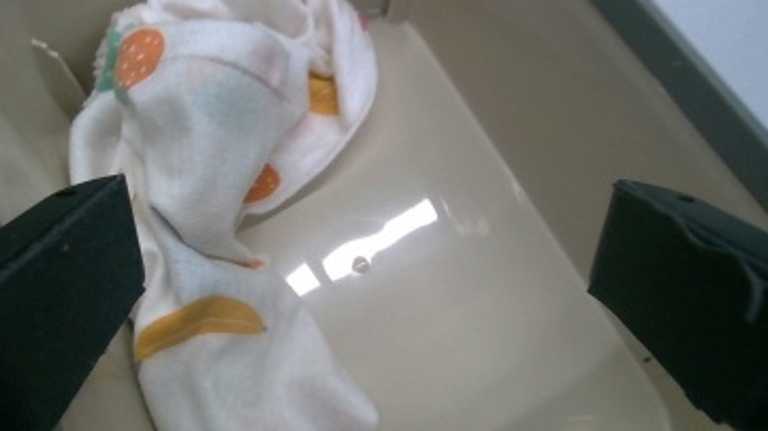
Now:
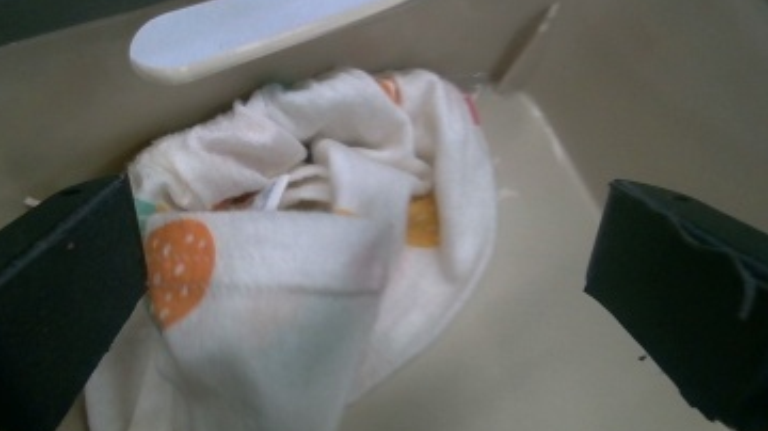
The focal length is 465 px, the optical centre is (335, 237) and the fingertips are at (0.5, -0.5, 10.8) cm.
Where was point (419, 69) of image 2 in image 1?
out of view
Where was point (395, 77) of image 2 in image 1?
out of view
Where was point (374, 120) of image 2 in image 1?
[285, 11]
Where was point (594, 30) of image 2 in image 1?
out of view
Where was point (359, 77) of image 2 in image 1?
out of view
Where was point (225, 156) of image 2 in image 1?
[176, 17]
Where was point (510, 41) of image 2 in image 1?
out of view
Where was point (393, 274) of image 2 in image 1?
[304, 129]
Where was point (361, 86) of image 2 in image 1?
out of view
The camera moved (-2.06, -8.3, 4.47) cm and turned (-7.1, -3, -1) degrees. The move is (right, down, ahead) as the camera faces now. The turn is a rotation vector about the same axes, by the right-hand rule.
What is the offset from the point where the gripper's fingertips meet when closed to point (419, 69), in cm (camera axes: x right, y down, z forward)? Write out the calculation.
In image 1: out of view, so can't triangulate
Depth by eye ≈ 14.5 cm
Right of the camera = (x − centre x) × depth ÷ focal length = (419 − 335) × 14.5 ÷ 465 = 2.6 cm
Down from the camera = (y − centre y) × depth ÷ focal length = (69 − 237) × 14.5 ÷ 465 = -5.2 cm
From the fingertips = (right, down, depth) − fingertips = (2.6, -5.2, 14.5) − (0.5, -0.5, 10.8) = (2.1, -4.7, 3.7) cm
Would the fingertips close on that exact spot? no
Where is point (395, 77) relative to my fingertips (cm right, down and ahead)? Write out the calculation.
In image 1: out of view, so can't triangulate
Depth by eye ≈ 14.1 cm
Right of the camera = (x − centre x) × depth ÷ focal length = (395 − 335) × 14.1 ÷ 465 = 1.8 cm
Down from the camera = (y − centre y) × depth ÷ focal length = (77 − 237) × 14.1 ÷ 465 = -4.9 cm
From the fingertips = (right, down, depth) − fingertips = (1.8, -4.9, 14.1) − (0.5, -0.5, 10.8) = (1.3, -4.4, 3.3) cm
Would the fingertips close on that exact spot? no
